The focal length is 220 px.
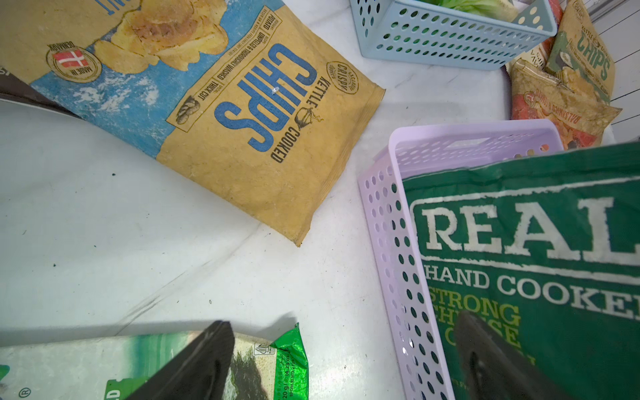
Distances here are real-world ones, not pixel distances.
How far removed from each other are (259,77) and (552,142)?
0.347 metres

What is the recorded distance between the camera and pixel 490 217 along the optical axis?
0.588ft

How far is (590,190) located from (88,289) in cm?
34.1

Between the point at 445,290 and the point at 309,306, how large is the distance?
0.125m

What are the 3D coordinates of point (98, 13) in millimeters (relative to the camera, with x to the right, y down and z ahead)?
(-184, -139, 179)

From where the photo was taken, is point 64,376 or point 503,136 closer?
point 64,376

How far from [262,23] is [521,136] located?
0.317 meters

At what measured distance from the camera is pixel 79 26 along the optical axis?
0.172m

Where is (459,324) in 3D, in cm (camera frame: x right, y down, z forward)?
(5.1, 4.6, 8.9)

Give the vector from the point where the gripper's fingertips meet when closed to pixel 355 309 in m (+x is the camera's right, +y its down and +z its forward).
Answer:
(0.026, 0.054, 0.137)

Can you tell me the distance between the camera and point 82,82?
0.166 metres

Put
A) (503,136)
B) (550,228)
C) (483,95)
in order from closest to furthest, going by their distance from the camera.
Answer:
(550,228), (503,136), (483,95)

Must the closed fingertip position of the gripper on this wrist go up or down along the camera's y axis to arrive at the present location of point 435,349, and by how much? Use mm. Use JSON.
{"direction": "down", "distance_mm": 54}

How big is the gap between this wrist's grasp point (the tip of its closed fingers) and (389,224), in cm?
12.2

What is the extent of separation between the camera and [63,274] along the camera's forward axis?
0.160 metres

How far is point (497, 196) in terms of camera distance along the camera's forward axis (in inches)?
7.24

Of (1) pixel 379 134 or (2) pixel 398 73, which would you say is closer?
(1) pixel 379 134

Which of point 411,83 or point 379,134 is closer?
point 379,134

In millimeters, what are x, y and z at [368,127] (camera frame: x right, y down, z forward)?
(47, -84, 275)

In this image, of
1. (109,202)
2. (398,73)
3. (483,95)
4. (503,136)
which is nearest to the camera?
(109,202)

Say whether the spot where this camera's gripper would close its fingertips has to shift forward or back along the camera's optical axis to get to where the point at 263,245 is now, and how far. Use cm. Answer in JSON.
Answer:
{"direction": "forward", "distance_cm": 11.5}

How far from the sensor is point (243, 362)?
0.588 feet

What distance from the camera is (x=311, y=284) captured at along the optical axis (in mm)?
220

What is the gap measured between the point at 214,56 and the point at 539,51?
55.6 cm

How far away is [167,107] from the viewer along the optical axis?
18.3 centimetres

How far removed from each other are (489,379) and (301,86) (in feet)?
0.799

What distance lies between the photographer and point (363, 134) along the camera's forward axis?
27.0 cm
